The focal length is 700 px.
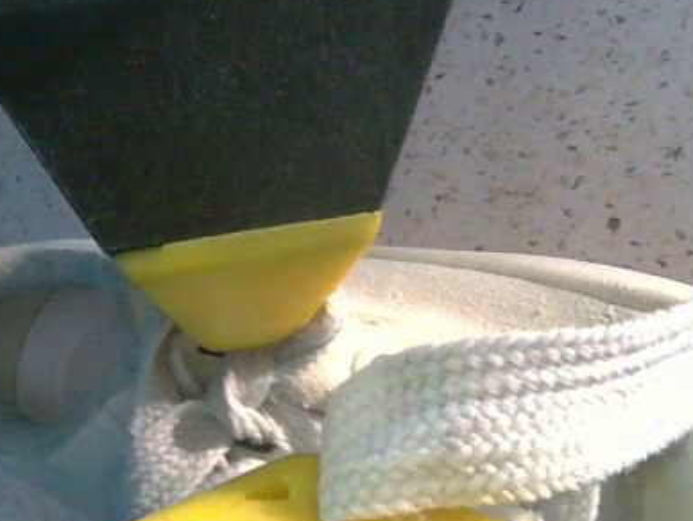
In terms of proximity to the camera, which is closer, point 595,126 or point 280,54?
point 280,54

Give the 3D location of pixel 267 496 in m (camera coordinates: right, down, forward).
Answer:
(-0.009, 0.027, 0.081)

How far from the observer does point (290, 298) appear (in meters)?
0.103

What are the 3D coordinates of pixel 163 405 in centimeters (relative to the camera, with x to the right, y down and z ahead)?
(-3.3, 2.6, 12.5)

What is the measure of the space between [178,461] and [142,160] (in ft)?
0.198

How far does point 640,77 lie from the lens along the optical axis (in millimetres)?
195

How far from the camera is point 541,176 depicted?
0.199m

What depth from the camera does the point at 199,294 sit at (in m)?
0.095

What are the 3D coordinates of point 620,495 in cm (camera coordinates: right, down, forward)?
(4.7, 4.1, 12.3)

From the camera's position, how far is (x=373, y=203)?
9.1 centimetres

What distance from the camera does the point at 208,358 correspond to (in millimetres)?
124

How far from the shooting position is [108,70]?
0.074m

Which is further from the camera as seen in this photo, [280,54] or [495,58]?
[495,58]

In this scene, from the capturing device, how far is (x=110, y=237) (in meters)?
0.084

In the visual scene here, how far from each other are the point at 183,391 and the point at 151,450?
0.038 feet

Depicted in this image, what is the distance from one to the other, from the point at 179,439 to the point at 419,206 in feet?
0.375

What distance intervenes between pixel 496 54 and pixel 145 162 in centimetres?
16.2

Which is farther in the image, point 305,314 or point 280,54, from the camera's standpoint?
point 305,314

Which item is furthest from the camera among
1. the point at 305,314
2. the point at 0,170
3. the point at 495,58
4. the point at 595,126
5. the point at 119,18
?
the point at 0,170

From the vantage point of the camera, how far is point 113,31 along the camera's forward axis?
7.2 cm

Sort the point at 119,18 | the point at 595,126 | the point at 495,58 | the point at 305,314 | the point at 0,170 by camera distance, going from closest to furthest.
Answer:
the point at 119,18, the point at 305,314, the point at 595,126, the point at 495,58, the point at 0,170

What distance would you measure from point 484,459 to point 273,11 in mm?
53
